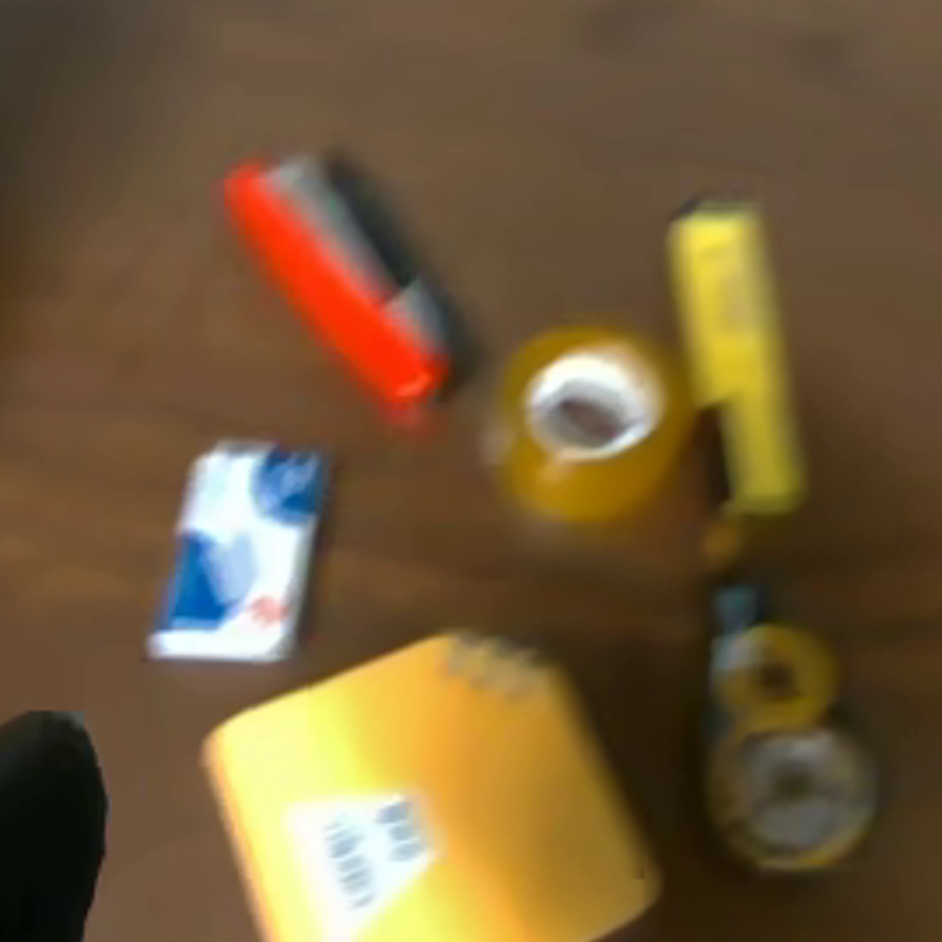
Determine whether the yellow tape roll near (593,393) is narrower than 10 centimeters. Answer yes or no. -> Yes
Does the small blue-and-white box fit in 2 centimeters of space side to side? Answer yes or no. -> No
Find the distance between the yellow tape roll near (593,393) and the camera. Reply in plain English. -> Along the camera's viewing axis, the yellow tape roll near (593,393) is 33.3 centimeters out.
